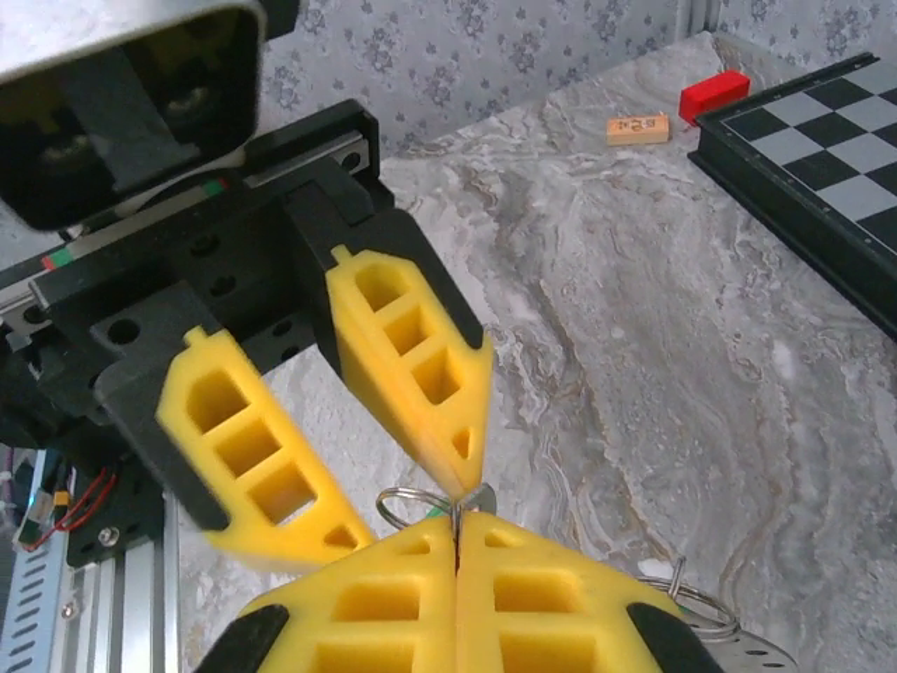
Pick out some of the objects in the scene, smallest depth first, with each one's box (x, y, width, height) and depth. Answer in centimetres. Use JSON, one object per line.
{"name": "black and white chessboard", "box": [690, 55, 207, 284], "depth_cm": 44.0}
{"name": "red block", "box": [678, 70, 72, 55], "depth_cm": 54.3}
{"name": "wooden block", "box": [607, 115, 63, 31], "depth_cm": 56.0}

